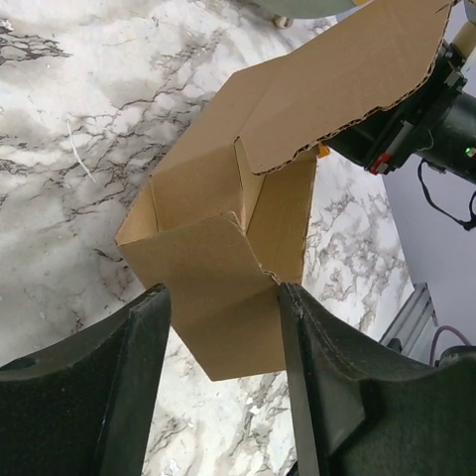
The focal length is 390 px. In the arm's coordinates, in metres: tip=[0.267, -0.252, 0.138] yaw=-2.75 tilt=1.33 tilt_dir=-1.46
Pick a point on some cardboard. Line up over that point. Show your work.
Cardboard: at (214, 227)
Where the gripper would land: (210, 294)
Error right in the image ~ -0.015 m
Error up in the image ~ 0.019 m
Image right, in the arm's axes = (cos(yaw), sin(yaw)) = (cos(-2.75), sin(-2.75)) = (-0.924, -0.382)
Image up, in the arm's axes = (-sin(yaw), cos(yaw)) = (0.382, -0.924)
Move = error right * image right + error up * image up = -0.015 * (-0.924, -0.382) + 0.019 * (0.382, -0.924) = (0.021, -0.012) m
Target = tip + move = (0.267, -0.252) + (0.021, -0.012) = (0.288, -0.264) m
Distance to move = sqrt(0.021**2 + (-0.012)**2) = 0.024 m
Lined up before moving (within 0.02 m)? 0.024 >= 0.02, so no
